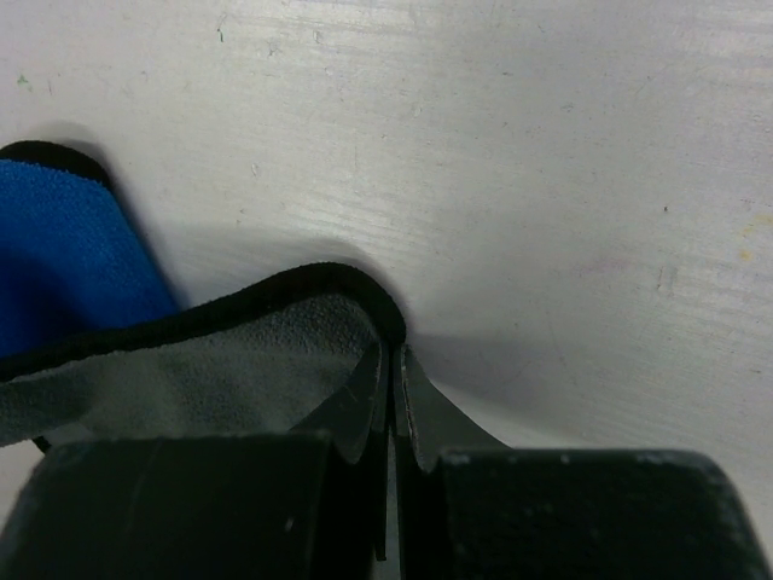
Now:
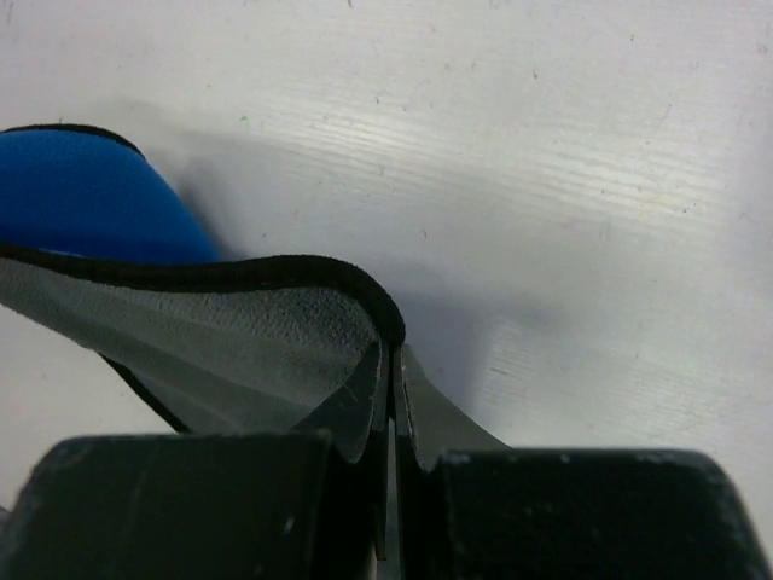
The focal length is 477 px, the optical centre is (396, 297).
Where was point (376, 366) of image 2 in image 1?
on the gripper
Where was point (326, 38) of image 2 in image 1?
out of view
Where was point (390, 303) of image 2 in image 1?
moved
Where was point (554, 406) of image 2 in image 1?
hidden
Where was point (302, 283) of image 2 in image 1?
moved
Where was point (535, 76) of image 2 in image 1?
out of view
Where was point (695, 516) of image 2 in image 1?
on the gripper
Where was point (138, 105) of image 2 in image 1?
out of view
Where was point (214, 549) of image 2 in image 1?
on the gripper
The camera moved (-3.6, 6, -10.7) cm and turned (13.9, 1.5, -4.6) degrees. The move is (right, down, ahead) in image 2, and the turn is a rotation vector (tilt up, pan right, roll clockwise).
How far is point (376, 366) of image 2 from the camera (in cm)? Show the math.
Same point in image 1: it moves with the camera, so can't triangulate
Depth ~ 11.9 cm
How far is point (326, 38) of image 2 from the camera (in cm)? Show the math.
Same point in image 1: out of view, so can't triangulate
Depth ~ 25.4 cm
